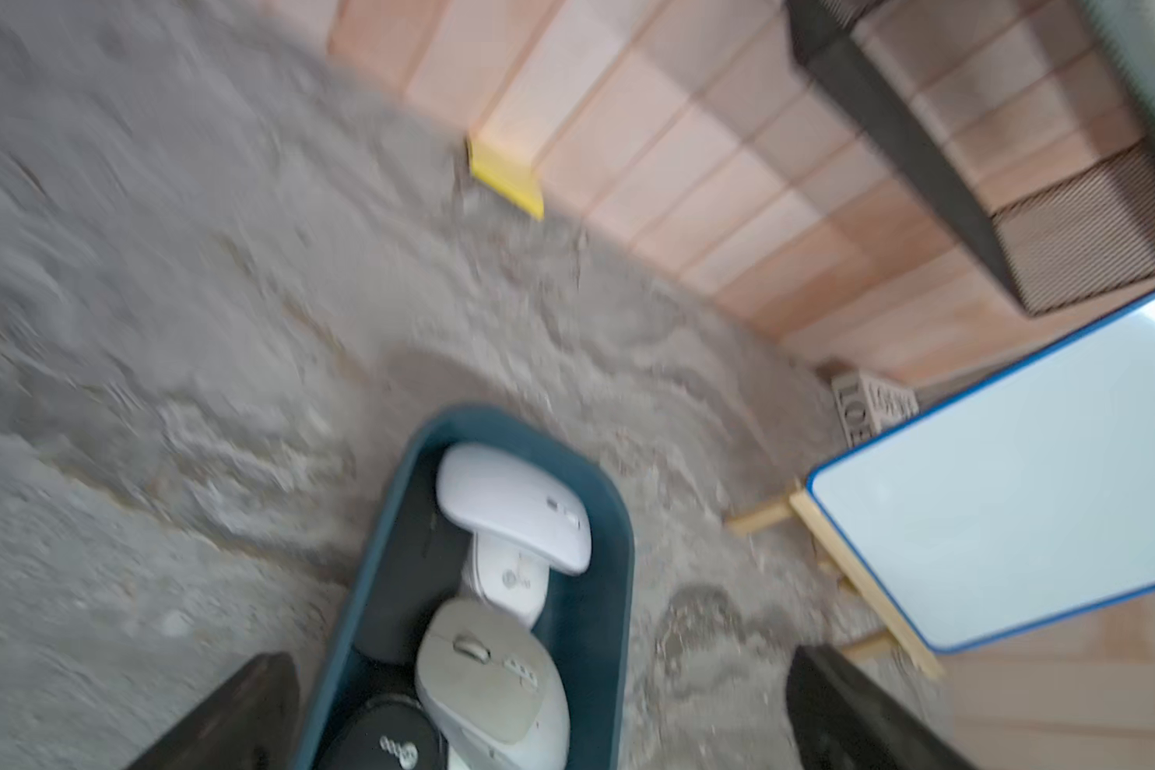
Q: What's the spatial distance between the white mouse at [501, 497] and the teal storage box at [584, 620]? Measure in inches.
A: 3.9 in
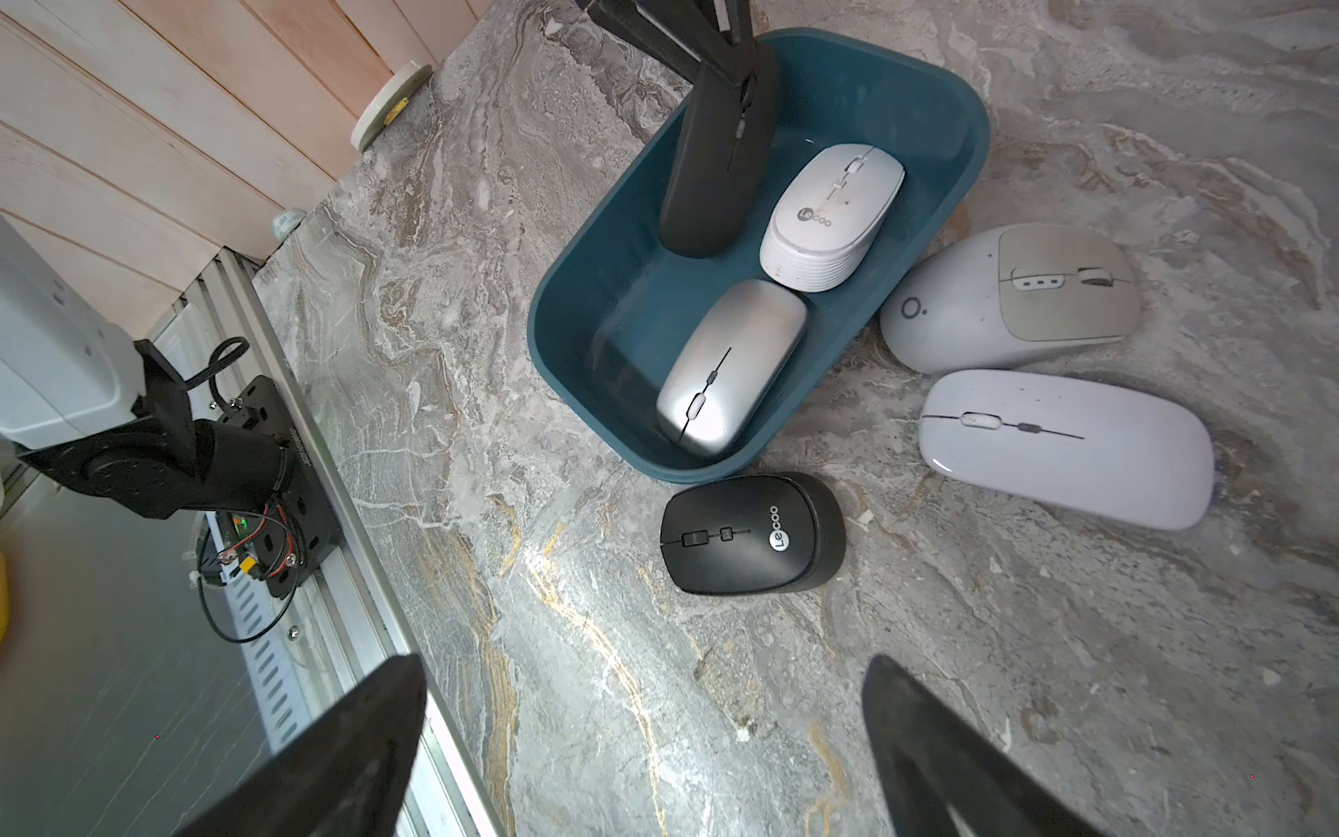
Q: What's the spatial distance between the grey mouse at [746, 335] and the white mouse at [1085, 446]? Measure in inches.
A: 6.4 in
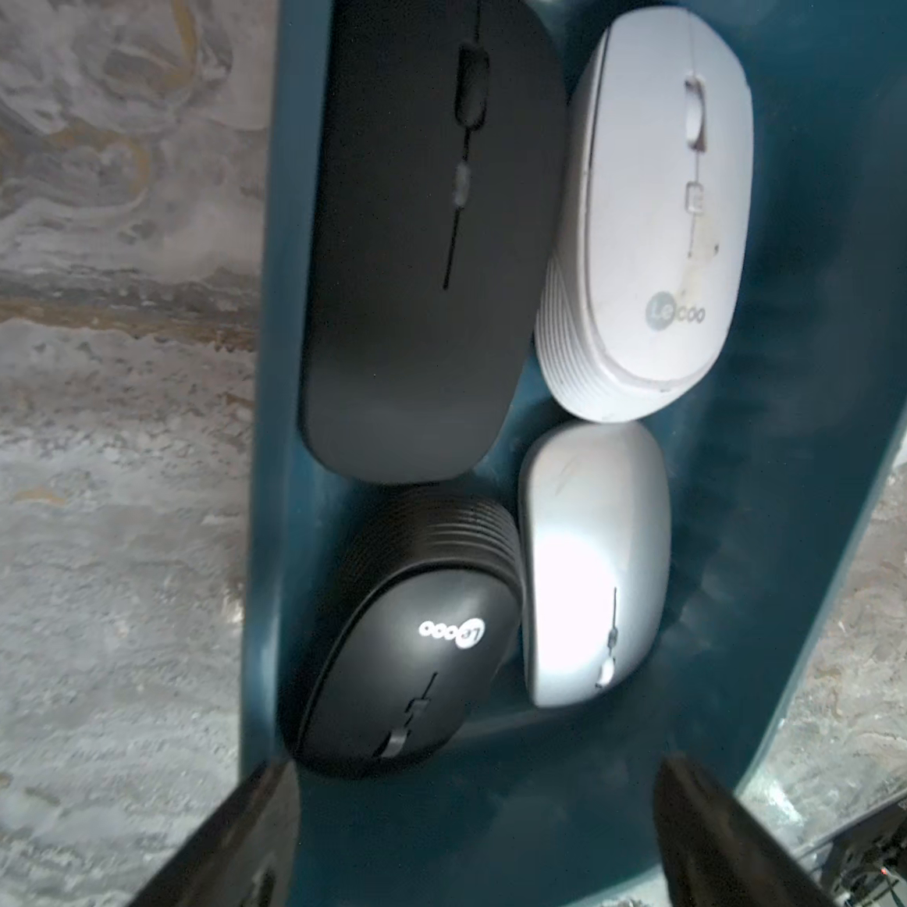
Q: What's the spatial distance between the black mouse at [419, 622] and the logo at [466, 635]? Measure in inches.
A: 0.6 in
